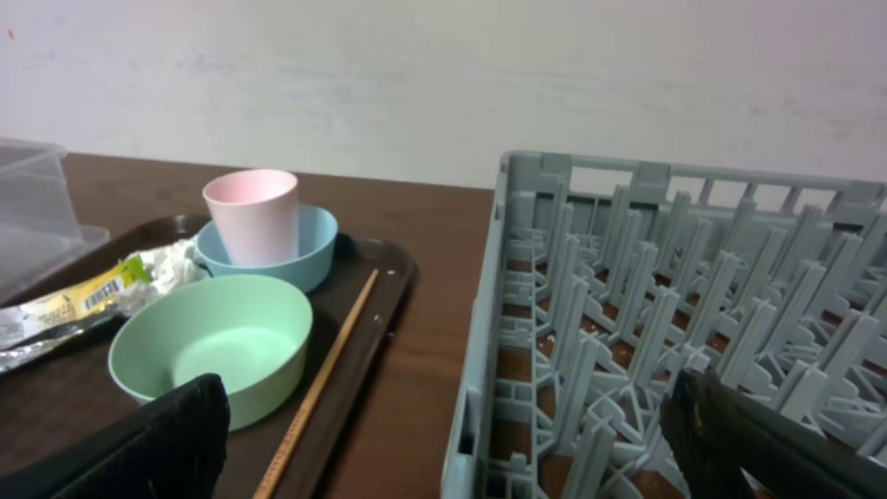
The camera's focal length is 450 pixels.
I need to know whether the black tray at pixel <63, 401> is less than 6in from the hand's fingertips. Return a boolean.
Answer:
false
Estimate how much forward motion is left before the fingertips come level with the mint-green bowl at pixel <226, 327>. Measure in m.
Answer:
roughly 0.208m
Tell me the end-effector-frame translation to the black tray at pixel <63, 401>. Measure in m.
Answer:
0.246m left / 0.140m down / 0.149m forward
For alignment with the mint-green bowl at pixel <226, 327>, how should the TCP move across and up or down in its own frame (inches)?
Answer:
6.4in left / 4.9in down
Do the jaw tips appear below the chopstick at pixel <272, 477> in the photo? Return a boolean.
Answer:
false
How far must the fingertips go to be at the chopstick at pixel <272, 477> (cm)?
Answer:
roughly 19.8cm
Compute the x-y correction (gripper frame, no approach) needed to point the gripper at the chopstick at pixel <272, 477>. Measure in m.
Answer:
0.092m left / 0.146m down
